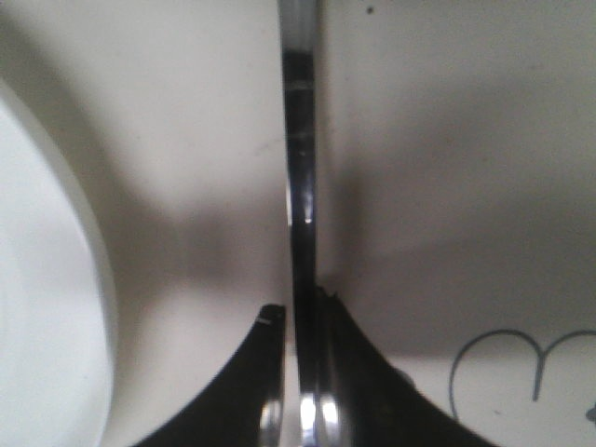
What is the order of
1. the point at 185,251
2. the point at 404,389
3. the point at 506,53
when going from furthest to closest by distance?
1. the point at 185,251
2. the point at 506,53
3. the point at 404,389

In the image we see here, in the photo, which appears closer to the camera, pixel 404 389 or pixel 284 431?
pixel 404 389

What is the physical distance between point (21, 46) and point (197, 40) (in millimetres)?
44

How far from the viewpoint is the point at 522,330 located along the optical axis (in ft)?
0.419

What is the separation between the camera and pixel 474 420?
137mm

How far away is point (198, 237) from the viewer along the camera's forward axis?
0.417 feet

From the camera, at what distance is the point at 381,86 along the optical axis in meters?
0.112

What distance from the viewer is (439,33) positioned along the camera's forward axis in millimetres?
108

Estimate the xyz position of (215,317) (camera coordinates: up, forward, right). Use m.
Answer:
(-0.030, 0.134, -0.023)

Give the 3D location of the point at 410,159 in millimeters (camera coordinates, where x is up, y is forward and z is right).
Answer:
(13, 117, 29)

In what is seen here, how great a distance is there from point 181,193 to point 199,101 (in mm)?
25

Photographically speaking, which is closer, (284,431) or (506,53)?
(506,53)

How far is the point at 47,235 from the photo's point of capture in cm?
12.6

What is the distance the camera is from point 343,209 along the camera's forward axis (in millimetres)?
122

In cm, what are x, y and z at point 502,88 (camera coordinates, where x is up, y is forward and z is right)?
(2.9, 11.0, 4.9)

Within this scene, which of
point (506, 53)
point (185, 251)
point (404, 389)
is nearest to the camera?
point (404, 389)

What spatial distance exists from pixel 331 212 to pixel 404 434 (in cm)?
6.7

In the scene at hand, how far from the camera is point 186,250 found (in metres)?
0.129

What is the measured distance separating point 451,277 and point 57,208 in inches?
4.19

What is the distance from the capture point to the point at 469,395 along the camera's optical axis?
0.135m

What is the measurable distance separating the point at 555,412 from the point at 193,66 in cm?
13.9
